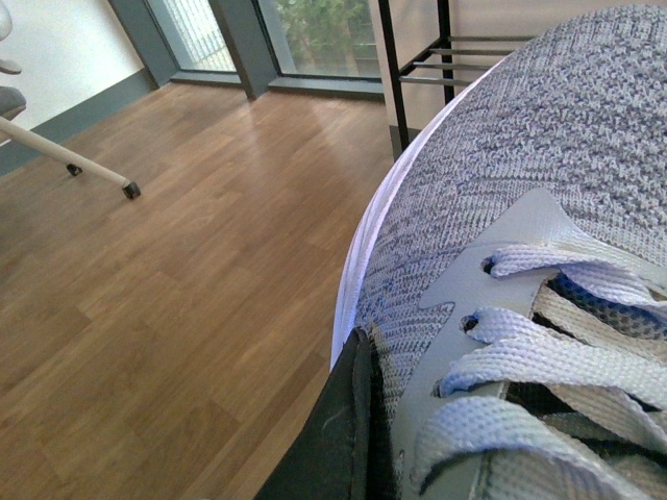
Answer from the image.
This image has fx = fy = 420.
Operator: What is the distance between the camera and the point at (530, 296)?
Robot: about 7.8 cm
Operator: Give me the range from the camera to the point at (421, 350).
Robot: about 8.0 cm
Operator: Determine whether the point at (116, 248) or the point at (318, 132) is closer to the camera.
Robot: the point at (116, 248)
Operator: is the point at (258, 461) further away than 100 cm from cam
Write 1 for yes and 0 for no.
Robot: 0
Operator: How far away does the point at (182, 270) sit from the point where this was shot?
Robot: about 106.4 cm
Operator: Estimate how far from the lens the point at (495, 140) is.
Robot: about 11.9 cm
